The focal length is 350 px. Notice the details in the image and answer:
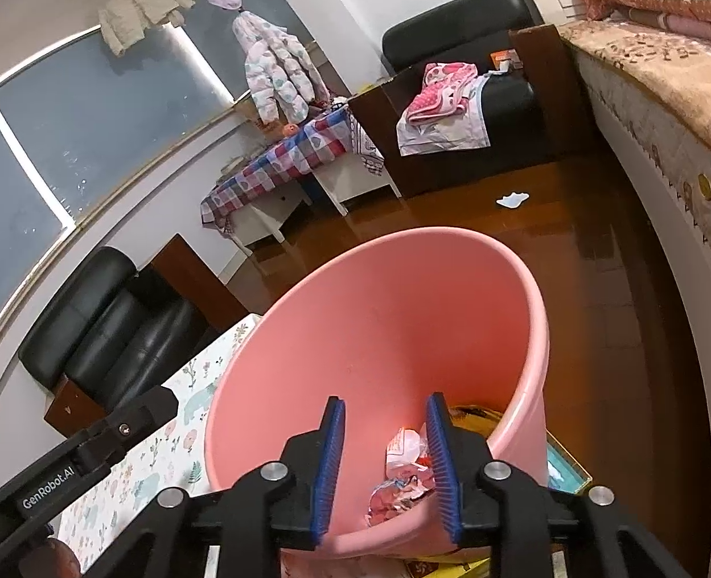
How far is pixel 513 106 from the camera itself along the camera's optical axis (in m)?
1.07

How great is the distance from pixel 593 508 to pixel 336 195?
1878 mm

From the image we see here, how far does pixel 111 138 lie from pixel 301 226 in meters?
1.42

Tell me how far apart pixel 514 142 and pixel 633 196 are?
51.7 cm

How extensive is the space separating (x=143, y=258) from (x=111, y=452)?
2070mm

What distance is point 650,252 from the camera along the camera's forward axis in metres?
0.64

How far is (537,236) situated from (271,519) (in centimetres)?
105.2

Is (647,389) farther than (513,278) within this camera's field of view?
Yes

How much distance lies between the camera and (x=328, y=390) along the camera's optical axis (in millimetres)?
299

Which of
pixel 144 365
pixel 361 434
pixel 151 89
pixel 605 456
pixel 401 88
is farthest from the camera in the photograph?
pixel 151 89

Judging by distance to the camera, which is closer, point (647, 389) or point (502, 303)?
point (502, 303)

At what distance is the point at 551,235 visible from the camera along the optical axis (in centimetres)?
90.3

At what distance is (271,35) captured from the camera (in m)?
1.54

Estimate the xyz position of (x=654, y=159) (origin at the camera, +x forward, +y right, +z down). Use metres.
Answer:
(0.445, 0.547, -0.261)

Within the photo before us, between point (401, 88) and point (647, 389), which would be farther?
point (401, 88)

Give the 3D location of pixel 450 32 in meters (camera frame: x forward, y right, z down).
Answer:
(1.341, 0.428, -1.276)

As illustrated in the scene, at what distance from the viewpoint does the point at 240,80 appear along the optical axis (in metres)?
2.26

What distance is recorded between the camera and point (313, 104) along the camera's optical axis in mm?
1791

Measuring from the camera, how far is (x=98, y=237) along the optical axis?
1.56m

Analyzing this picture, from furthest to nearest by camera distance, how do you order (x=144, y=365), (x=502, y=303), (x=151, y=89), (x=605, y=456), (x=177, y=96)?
(x=177, y=96) > (x=151, y=89) > (x=144, y=365) > (x=605, y=456) > (x=502, y=303)

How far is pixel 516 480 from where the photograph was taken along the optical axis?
2.68 inches

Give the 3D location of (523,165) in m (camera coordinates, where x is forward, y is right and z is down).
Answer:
(1.222, 0.653, -0.504)

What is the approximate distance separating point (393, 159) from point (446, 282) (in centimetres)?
135.5
